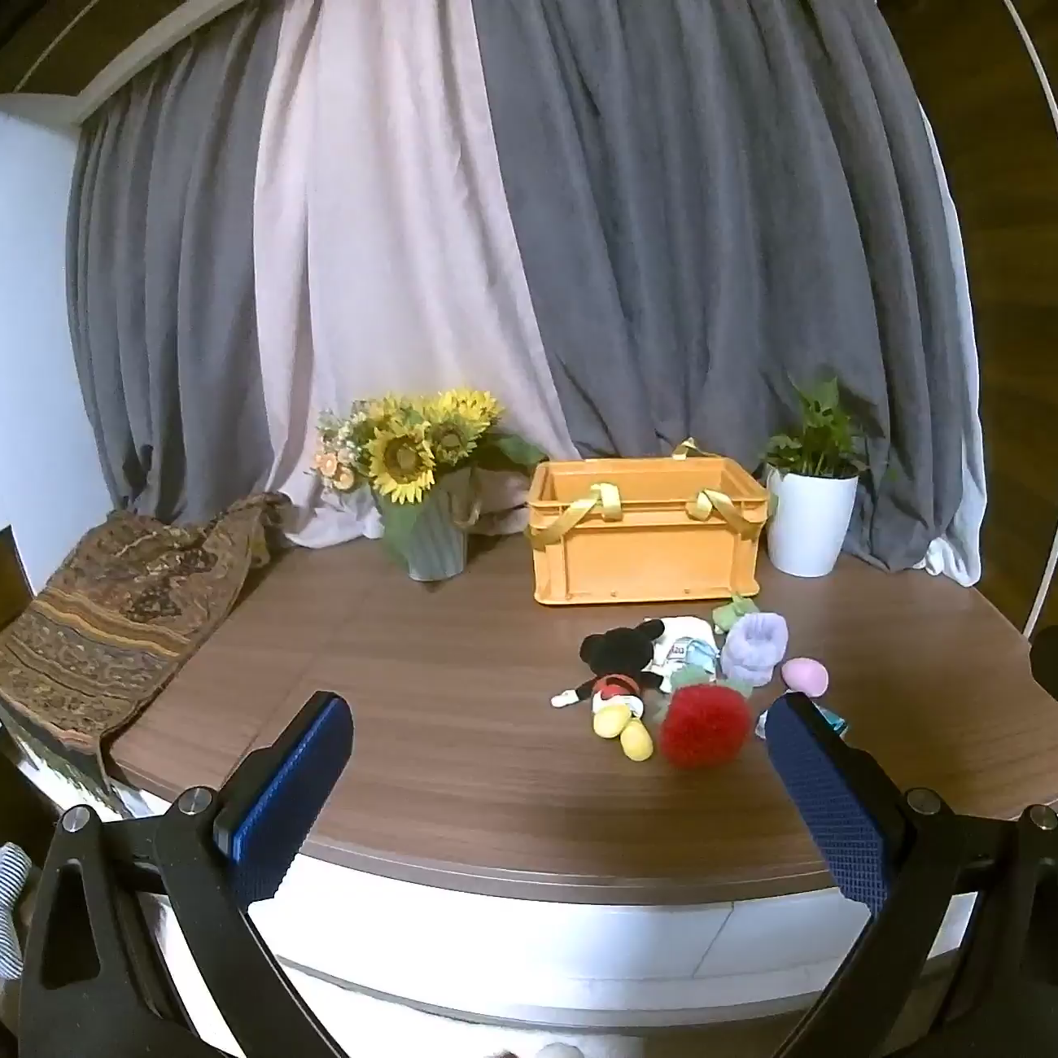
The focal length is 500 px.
What would you say the width of the crate near (616, 531) is? Tell me briefly.
My estimate is 11.1 in.
Which of the patterned cloth near (137, 596) and the plush near (707, 725) is at the front, depth-wise? Tell me briefly.
Should be the plush.
How much distance separates the camera from the white plant pot near (810, 519)? Tell me briefly.
Estimated at 24.4 in.
